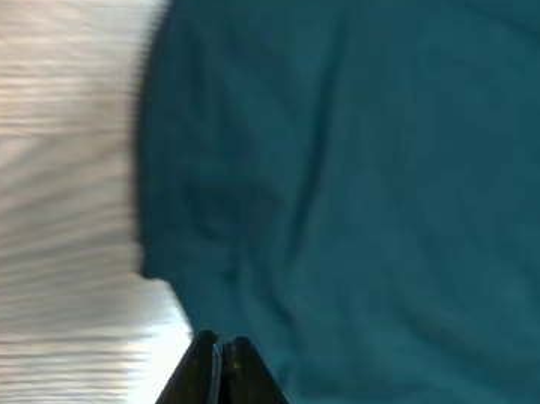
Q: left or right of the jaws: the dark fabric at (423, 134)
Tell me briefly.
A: Looks like right.
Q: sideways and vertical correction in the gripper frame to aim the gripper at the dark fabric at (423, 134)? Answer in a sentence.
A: Go 12.3 centimetres right and 3.4 centimetres down.
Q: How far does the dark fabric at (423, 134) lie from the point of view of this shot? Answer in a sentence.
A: I'd estimate 30.4 centimetres.
